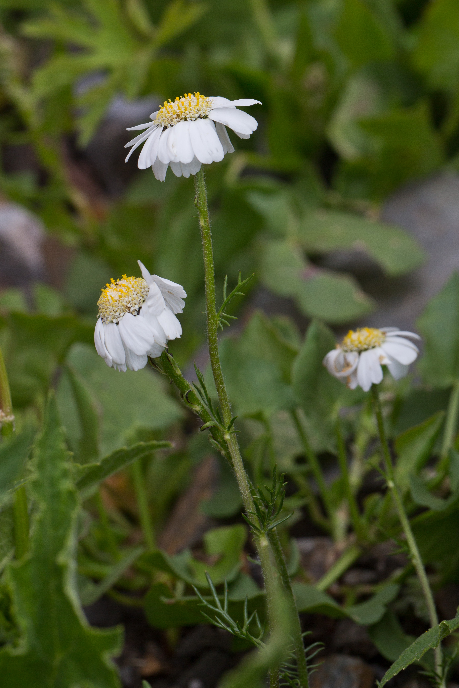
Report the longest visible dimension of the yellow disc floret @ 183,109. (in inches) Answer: Somewhere around 0.4 in.
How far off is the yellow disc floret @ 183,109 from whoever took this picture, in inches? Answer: It's 6.4 in away.
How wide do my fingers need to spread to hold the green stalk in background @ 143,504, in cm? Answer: I'd put it at 0.3 cm.
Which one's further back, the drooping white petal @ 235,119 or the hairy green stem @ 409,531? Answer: The hairy green stem is further.
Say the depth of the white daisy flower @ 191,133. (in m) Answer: It's roughly 0.158 m from the lens.
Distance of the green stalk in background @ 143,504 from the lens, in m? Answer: Looks like 0.251 m.
